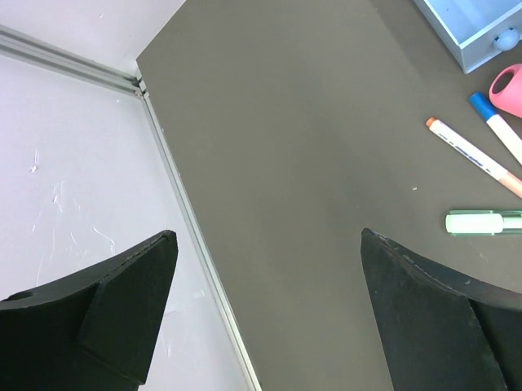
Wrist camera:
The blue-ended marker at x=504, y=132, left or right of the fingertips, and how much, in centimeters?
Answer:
The off-center distance of the blue-ended marker at x=504, y=132 from the gripper centerline is 23 cm to the right.
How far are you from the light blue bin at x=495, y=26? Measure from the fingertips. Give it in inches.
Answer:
The gap between the jaw tips and the light blue bin at x=495, y=26 is about 11 in.
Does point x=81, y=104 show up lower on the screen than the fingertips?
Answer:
No.
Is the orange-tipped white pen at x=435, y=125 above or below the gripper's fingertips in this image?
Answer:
The orange-tipped white pen at x=435, y=125 appears above the gripper's fingertips in the image.
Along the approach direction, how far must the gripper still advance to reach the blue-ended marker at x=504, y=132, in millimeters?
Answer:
Projected onto the approach axis, the distance from the fingertips to the blue-ended marker at x=504, y=132 comes to 170 mm.
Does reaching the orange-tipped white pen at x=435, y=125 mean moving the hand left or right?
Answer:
Relative to the end effector, the orange-tipped white pen at x=435, y=125 falls on the right.
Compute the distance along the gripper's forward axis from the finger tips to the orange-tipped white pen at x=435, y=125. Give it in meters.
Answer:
Projected onto the approach axis, the distance from the fingertips to the orange-tipped white pen at x=435, y=125 comes to 0.20 m.
